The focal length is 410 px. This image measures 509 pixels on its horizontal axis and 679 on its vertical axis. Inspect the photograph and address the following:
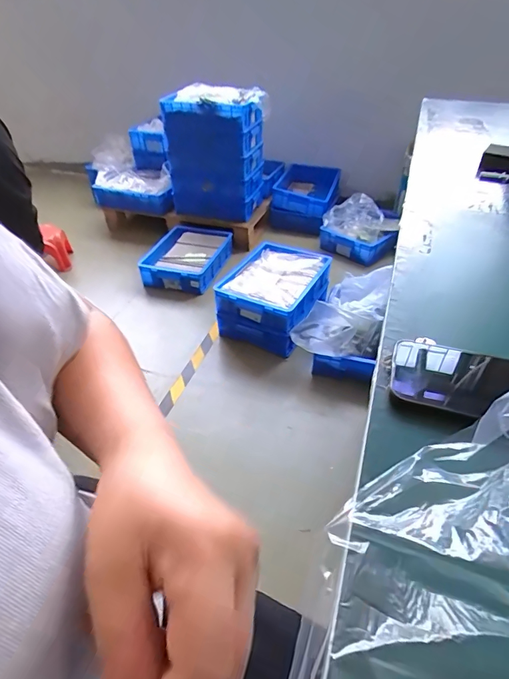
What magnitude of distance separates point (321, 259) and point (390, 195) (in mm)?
852

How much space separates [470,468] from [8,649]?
25.2cm

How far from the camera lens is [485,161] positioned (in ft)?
2.438

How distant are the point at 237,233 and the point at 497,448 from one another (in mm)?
1928

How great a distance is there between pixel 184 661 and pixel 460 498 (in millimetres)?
177

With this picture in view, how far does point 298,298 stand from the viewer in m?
1.416

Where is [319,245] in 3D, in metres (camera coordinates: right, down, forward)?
(0.316, -0.459, 2.005)

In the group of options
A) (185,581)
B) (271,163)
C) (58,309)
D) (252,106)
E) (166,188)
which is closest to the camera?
(185,581)

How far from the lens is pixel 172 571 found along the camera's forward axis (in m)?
0.155

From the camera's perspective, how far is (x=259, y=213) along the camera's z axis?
7.406 ft

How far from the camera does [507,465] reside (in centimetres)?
24.8

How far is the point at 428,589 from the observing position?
221 millimetres

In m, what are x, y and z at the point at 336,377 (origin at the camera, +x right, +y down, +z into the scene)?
(0.273, 0.127, 1.364)

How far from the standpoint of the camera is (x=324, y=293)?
1.620 m

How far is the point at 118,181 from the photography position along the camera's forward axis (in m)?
2.327

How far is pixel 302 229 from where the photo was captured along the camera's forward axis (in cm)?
218.2

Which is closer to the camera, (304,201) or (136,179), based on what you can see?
(304,201)

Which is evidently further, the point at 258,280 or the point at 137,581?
the point at 258,280

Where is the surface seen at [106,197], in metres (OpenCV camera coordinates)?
(-0.832, -0.798, 2.321)

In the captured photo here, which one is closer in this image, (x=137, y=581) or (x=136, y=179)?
(x=137, y=581)

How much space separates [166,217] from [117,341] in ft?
6.537

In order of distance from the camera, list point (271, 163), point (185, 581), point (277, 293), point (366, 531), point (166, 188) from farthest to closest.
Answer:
1. point (271, 163)
2. point (166, 188)
3. point (277, 293)
4. point (366, 531)
5. point (185, 581)

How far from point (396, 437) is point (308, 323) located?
41.93 inches
